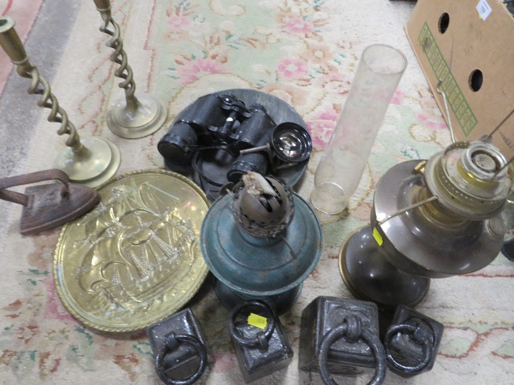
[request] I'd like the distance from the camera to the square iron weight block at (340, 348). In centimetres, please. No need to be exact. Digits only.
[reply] 58
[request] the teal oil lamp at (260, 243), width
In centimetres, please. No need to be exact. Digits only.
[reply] 15
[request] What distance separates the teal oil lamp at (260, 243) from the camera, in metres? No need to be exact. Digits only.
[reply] 0.56
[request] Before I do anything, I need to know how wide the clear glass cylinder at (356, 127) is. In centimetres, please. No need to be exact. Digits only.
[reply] 6
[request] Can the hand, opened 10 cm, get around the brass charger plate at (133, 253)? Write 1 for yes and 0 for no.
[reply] 0
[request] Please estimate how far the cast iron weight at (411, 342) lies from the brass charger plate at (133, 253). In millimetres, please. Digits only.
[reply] 425
